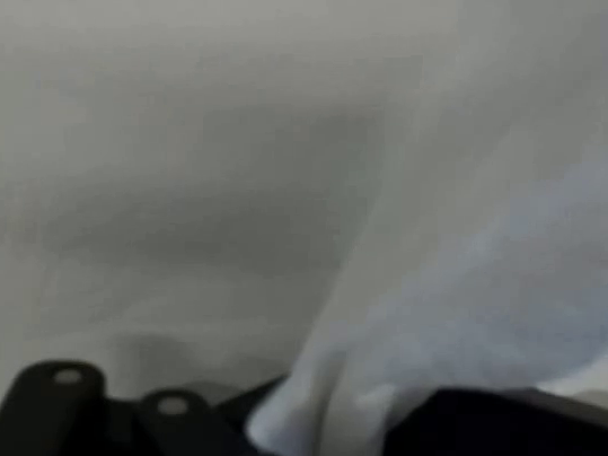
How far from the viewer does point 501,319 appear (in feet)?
0.49

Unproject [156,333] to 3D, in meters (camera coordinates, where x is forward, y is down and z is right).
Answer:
(0.220, 0.029, -0.040)

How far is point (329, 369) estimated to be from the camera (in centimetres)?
14.3

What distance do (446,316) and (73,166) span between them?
0.309 feet

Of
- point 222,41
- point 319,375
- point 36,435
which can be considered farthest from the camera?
point 222,41

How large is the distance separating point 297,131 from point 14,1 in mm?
73

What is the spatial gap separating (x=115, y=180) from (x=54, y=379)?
0.253 ft

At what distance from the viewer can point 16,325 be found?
0.693 feet

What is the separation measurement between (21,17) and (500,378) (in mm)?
116

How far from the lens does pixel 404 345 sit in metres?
0.14

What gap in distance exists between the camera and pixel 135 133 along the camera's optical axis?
0.19 meters

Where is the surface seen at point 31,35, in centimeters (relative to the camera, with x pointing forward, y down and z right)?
(16.9, -4.0, -5.7)

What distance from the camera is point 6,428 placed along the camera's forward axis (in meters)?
0.11

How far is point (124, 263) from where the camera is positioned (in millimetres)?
209

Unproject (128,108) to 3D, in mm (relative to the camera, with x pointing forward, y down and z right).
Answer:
(187, -27, -40)

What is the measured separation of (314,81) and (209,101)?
0.083ft

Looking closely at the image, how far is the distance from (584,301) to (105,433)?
3.43 inches

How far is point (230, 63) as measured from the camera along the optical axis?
18.9cm

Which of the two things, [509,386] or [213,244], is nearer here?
[509,386]

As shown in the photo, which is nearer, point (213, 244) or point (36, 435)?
point (36, 435)

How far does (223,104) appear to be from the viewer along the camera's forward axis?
0.637ft

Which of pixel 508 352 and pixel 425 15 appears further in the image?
pixel 425 15

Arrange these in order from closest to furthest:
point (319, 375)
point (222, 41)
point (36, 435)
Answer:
point (36, 435) → point (319, 375) → point (222, 41)
